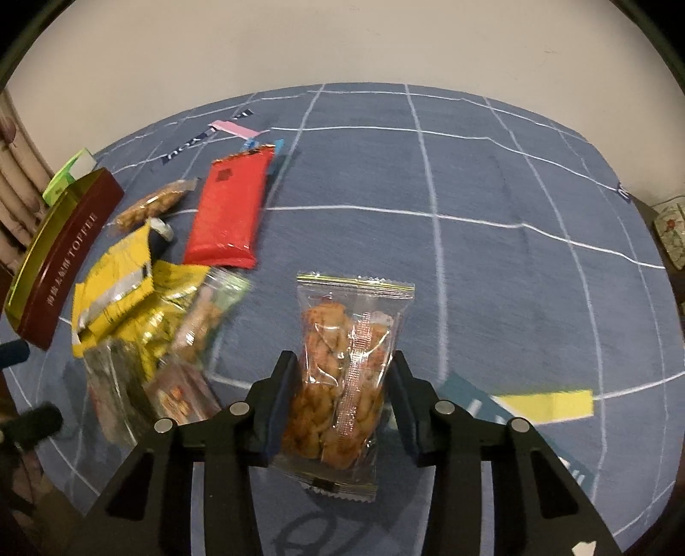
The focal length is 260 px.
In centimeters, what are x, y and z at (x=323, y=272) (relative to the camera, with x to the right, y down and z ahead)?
(-1.1, -1.1, 15.5)

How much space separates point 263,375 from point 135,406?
7.8 centimetres

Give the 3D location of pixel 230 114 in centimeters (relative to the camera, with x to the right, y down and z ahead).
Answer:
(-16.0, -25.5, 29.5)

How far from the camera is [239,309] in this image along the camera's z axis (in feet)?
0.49

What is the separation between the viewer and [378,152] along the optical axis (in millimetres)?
209

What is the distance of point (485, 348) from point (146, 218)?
273mm

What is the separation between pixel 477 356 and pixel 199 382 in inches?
5.63

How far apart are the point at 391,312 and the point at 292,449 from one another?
7.3cm

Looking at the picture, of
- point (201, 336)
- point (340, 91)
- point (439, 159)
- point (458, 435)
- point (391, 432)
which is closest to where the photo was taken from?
point (458, 435)

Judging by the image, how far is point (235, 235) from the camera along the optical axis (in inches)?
6.24

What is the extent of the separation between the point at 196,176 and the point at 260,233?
0.429ft

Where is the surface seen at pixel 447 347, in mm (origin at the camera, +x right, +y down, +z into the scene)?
(55, 30, 127)

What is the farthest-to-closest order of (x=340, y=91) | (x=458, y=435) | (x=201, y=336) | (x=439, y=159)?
(x=340, y=91) → (x=439, y=159) → (x=201, y=336) → (x=458, y=435)

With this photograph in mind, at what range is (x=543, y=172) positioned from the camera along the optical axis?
0.635 ft

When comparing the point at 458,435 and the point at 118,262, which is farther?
the point at 118,262

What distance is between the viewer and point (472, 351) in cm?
12.5

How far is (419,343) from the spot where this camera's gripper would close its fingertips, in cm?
4.0

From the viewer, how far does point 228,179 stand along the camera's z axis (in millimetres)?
178

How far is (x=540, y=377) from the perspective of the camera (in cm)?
11.2

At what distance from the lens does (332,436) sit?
0.304 ft

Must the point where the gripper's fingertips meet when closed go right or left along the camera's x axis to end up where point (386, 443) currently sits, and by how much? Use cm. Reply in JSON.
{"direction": "right", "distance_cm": 2.0}

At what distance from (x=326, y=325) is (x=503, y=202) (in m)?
0.17

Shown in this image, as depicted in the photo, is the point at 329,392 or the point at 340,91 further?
the point at 340,91

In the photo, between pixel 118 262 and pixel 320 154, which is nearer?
pixel 118 262

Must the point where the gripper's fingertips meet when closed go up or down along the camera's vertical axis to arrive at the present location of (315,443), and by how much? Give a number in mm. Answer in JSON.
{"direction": "down", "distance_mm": 24}

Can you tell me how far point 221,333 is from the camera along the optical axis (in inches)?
5.57

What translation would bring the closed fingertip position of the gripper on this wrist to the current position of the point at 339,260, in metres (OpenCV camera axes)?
(-0.002, -0.055, 0.029)
